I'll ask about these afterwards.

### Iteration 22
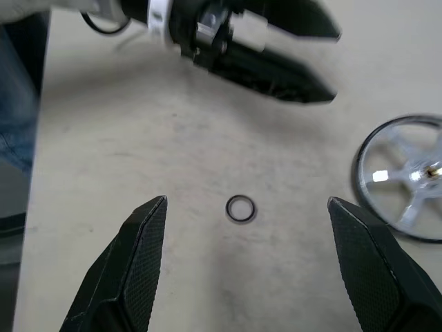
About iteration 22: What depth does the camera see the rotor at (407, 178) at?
Approx. 17.7 cm
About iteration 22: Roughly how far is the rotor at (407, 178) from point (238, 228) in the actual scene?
Approx. 11.6 cm

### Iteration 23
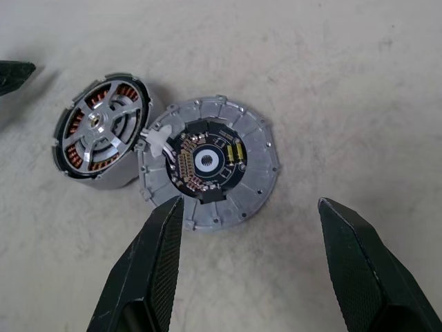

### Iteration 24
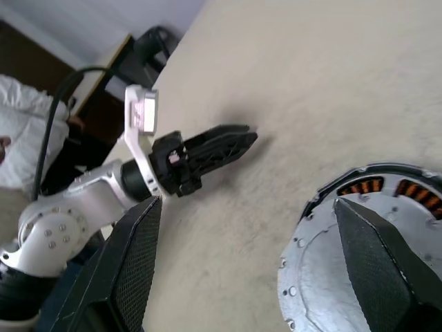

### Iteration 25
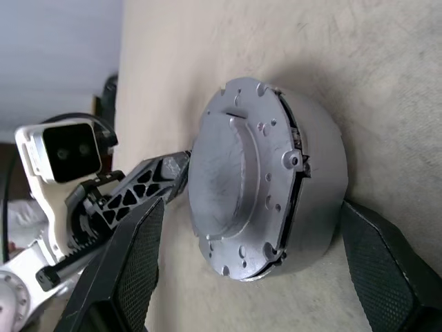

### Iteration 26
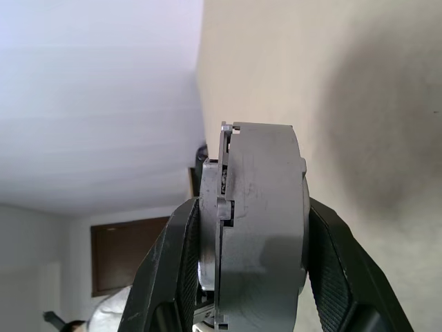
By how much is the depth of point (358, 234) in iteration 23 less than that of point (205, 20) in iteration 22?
7.4 cm
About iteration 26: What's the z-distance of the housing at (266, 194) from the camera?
Approx. 7.9 cm
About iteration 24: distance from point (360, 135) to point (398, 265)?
Approx. 16.8 cm
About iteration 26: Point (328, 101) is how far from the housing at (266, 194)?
Approx. 14.2 cm
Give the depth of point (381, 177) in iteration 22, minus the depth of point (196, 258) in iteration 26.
10.4 cm
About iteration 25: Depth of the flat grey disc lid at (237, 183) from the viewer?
Approx. 10.1 cm
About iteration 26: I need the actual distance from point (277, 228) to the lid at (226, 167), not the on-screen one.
Approx. 2.5 cm
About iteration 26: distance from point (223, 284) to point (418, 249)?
Approx. 10.9 cm
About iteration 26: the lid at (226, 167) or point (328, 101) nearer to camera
The lid at (226, 167)
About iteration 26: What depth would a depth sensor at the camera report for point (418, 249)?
Approx. 13.0 cm
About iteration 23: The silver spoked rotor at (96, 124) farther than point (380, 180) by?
Approx. 4.8 cm
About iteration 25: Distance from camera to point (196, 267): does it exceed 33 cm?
No
